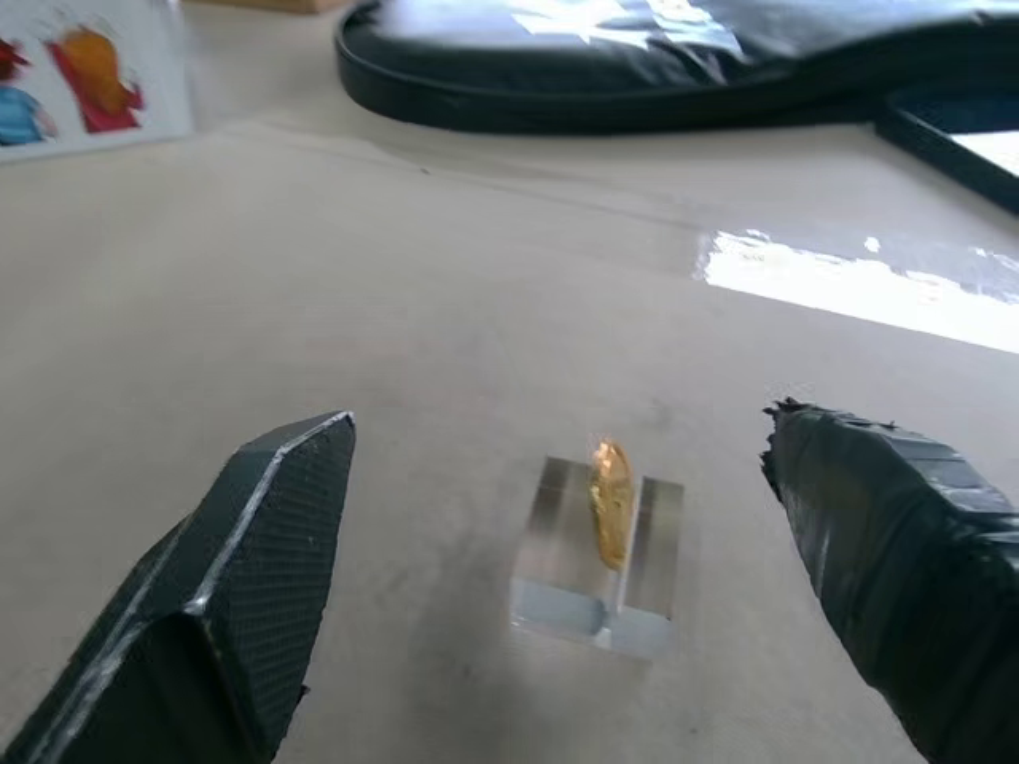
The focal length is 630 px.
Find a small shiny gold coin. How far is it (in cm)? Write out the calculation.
Location: (610, 468)
Endpoints: (611, 441), (611, 569)
Span in pixels = 569 - 441 = 128 px
True span ~ 2.6 cm
Distance = focal length * true span / span in pixels = 630 * 2.6 / 128 = 12.8 cm
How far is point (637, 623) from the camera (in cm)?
11.4
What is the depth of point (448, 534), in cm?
14.0
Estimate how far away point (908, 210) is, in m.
0.243
